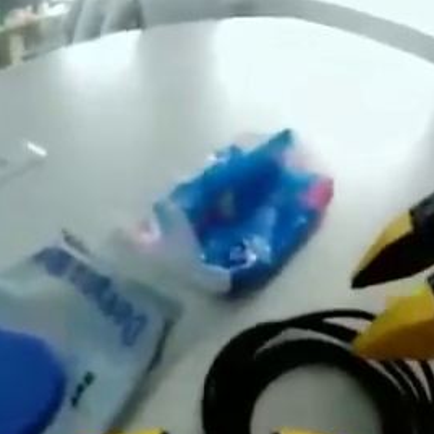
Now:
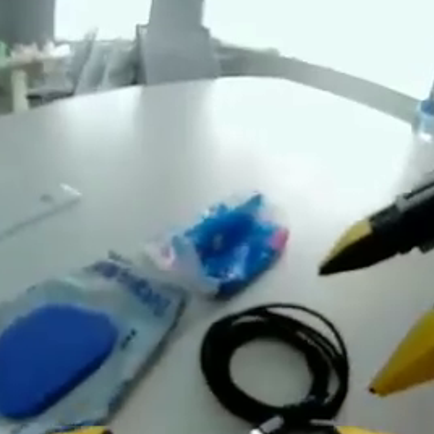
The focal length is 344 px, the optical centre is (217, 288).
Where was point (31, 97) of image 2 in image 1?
[26, 58]
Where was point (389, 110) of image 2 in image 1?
[414, 51]
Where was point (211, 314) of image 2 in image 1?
[220, 330]
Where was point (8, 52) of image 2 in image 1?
[2, 19]
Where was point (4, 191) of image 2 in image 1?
out of view
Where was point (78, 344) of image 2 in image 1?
[7, 397]
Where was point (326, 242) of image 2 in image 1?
[382, 198]
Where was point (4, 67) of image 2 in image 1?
out of view
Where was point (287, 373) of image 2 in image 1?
[345, 429]
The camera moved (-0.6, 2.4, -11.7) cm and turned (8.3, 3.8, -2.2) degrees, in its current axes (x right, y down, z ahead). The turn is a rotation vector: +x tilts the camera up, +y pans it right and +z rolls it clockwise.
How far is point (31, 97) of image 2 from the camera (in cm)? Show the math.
Match in image 1: (26, 58)
Lens distortion: too large to triangulate
Depth ≈ 215.7 cm
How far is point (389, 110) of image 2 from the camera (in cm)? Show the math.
Match in image 1: (414, 51)
Lens distortion: too large to triangulate
Depth ≈ 173.4 cm
